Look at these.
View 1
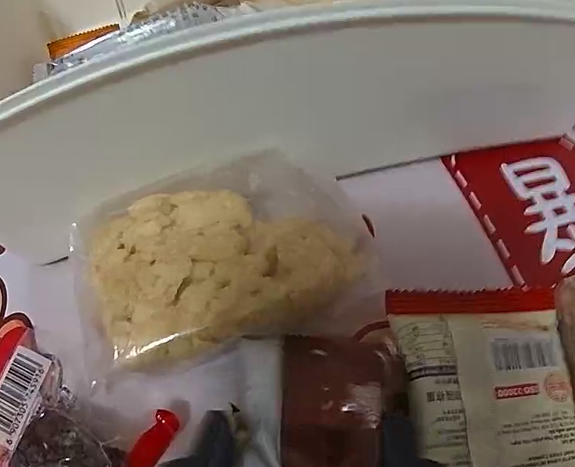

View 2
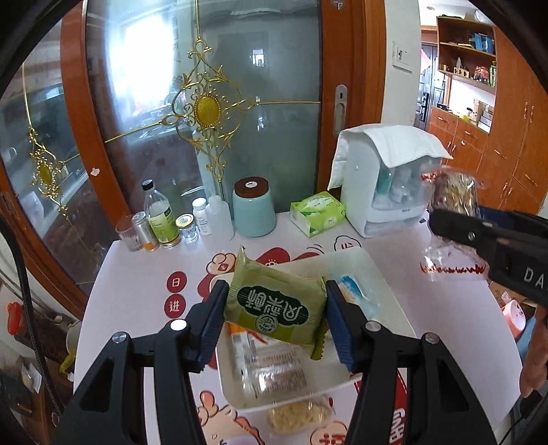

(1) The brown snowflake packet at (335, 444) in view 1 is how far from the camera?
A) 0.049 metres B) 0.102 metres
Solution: B
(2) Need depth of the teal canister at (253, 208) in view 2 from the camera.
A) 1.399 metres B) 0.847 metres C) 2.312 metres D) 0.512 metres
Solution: D
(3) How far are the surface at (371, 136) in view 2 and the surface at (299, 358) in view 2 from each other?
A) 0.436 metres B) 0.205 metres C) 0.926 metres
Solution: A
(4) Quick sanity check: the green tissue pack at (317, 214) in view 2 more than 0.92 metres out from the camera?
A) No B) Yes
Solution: A
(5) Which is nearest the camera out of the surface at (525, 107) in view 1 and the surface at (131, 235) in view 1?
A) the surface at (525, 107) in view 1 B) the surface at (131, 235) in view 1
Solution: B
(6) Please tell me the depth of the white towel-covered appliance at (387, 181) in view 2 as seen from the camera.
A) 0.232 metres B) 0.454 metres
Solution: B
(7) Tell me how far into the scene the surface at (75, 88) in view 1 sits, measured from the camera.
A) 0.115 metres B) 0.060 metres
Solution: A
